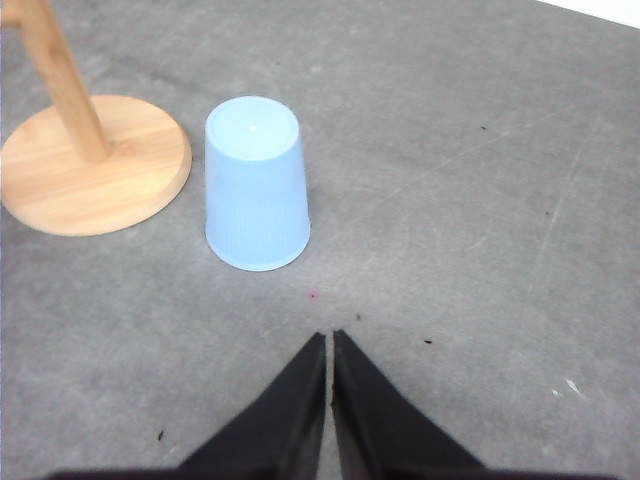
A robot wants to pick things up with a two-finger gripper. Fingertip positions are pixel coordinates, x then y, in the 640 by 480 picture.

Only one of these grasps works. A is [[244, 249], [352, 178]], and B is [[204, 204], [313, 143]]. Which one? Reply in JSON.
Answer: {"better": "B", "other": "misses"}

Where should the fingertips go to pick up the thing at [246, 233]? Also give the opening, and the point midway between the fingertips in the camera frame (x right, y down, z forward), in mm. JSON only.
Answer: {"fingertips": [[190, 173], [318, 170]], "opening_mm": 84, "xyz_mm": [-48, -45, 301]}

